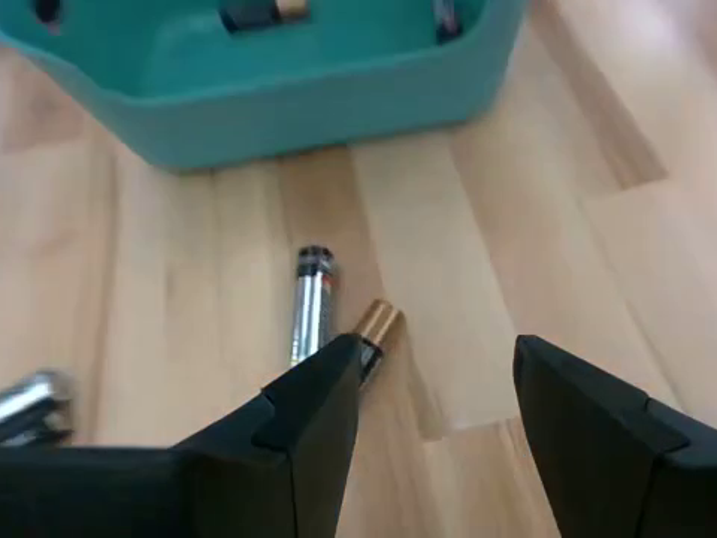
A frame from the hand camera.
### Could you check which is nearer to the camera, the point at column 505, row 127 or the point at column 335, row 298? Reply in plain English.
The point at column 335, row 298 is in front.

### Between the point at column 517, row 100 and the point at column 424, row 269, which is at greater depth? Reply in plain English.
The point at column 517, row 100 lies farther out.

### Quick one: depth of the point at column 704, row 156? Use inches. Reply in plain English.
7.9 inches or so.

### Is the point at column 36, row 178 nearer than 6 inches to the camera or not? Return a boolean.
False

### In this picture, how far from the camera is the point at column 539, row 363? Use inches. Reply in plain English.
It's 3.4 inches away.

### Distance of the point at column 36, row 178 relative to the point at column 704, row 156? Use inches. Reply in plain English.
Roughly 12.3 inches.

